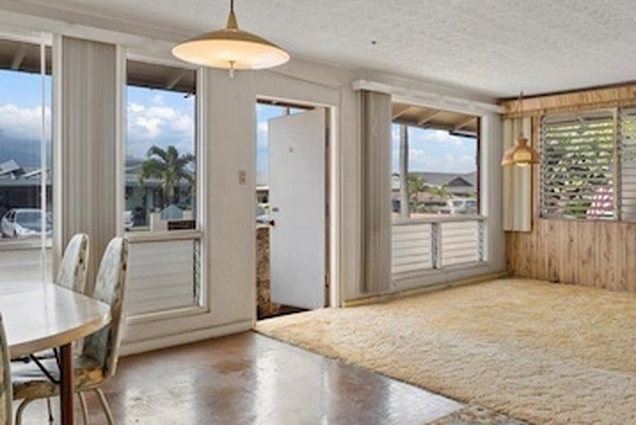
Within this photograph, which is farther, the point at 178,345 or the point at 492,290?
the point at 492,290

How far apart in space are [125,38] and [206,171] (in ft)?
3.95

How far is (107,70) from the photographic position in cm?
422

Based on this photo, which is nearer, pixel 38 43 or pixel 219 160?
pixel 38 43

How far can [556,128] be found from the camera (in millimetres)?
6969

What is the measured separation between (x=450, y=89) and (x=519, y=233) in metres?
2.26

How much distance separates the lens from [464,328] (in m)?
4.87

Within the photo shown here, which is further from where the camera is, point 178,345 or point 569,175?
point 569,175

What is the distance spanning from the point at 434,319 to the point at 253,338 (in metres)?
1.69

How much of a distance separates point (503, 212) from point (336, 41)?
3.94m

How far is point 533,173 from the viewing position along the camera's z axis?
23.8 feet

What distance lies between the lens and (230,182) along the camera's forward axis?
493cm

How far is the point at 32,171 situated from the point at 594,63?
5.03 meters

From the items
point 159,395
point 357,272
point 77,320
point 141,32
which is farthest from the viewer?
point 357,272

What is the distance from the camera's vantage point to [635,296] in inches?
241

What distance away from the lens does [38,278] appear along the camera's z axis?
160 inches

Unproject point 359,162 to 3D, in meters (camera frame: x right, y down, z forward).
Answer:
(0.46, -0.53, 5.88)

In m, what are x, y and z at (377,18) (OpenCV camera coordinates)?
(0.45, -1.45, 4.09)

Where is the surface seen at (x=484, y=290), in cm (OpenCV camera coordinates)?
(202, 94, 659)

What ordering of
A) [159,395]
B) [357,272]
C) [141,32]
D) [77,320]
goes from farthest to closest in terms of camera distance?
[357,272] → [141,32] → [159,395] → [77,320]

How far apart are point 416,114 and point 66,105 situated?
4.11 meters

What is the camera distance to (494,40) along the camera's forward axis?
457cm

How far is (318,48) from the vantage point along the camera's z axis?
5.03 metres
